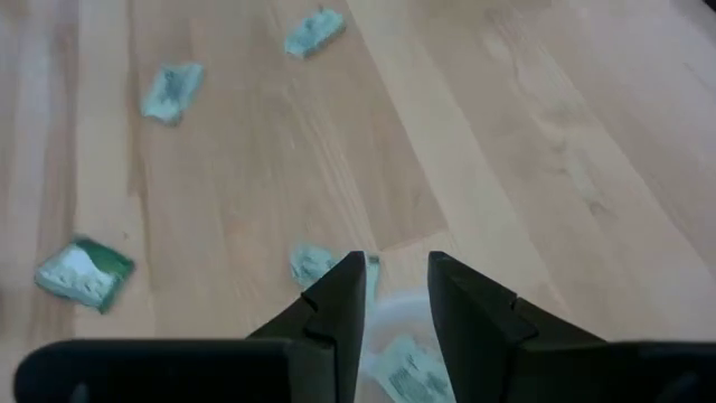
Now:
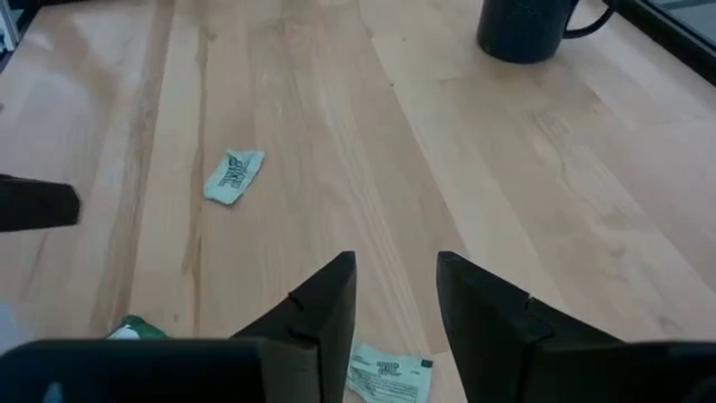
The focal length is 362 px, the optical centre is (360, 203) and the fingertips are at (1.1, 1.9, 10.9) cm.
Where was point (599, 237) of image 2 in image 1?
[544, 134]
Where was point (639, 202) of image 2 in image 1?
[584, 95]
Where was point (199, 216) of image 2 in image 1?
[139, 136]
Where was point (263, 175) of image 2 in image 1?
[204, 89]
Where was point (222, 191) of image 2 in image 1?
[161, 109]
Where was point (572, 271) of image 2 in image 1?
[516, 168]
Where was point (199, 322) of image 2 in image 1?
[150, 240]
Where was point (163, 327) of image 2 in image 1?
[113, 244]
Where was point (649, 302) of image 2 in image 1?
[584, 191]
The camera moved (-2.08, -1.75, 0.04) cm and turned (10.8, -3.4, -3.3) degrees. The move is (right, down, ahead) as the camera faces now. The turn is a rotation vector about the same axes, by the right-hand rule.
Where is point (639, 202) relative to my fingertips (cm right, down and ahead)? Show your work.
Same point in image 1: (584, 95)
Lens distortion: small
Without the rotation = (584, 95) rotated by (-10.8, 3.4, 3.3) degrees = (610, 177)
Shift in x = 610 − 639 = -29 px
Pixels from centre = 610 − 360 = 250 px
Depth = (focal length × move right − pixels from centre × move ahead) / shift = (362 × (-2.08) − 250 × 0.04) / (-29) = (-752.96 − 10) / (-29) = -762.96 / (-29) = 26.3 cm
Right of the camera ≈ 20.5 cm
Down from the camera ≈ -0.1 cm
From the fingertips = (right, down, depth) − fingertips = (20.5, -0.1, 26.3) − (1.1, 1.9, 10.9) = (19.4, -2.0, 15.4) cm
Would the fingertips close on that exact spot? no
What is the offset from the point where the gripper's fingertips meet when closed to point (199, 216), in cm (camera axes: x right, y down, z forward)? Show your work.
Same point in image 1: (139, 136)
Lens distortion: small
Without the rotation = (139, 136) rotated by (-10.8, 3.4, 3.3) degrees = (173, 195)
Shift in x = 173 − 199 = -26 px
Pixels from centre = 173 − 360 = -187 px
Depth = (focal length × move right − pixels from centre × move ahead) / shift = (362 × (-2.08) − (-187) × 0.04) / (-26) = (-752.96 − (-7.48)) / (-26) = -745.48 / (-26) = 28.7 cm
Right of the camera = (x − centre x) × depth / focal length = (199 − 360) × 28.7 / 362 = -12.8 cm
Down from the camera = (y − centre y) × depth / focal length = (216 − 203) × 28.7 / 362 = 1.0 cm
From the fingertips = (right, down, depth) − fingertips = (-12.8, 1.0, 28.7) − (1.1, 1.9, 10.9) = (-13.9, -0.9, 17.8) cm
Would the fingertips close on that exact spot? no
